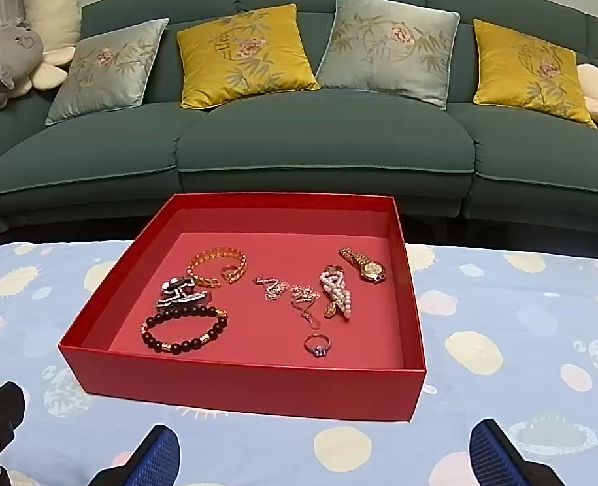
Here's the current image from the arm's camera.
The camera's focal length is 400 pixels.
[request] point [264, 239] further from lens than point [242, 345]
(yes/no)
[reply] Yes.
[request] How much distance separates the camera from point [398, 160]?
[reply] 86.7 centimeters.
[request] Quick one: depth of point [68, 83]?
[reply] 121.7 centimeters.
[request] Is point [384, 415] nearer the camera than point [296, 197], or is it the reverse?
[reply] Point [384, 415].
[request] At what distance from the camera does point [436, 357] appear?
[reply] 27.7 centimeters.
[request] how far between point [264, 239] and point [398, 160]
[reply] 53.9 centimeters.
